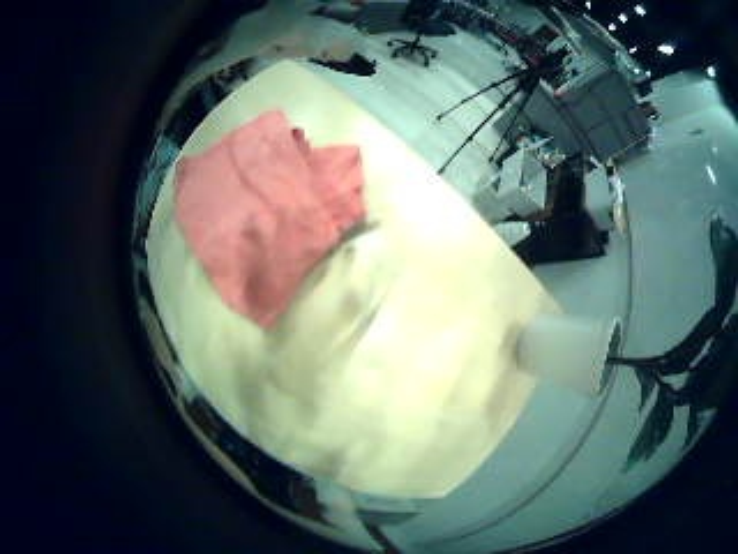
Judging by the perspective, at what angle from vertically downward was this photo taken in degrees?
2°
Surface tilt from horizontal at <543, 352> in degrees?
90°
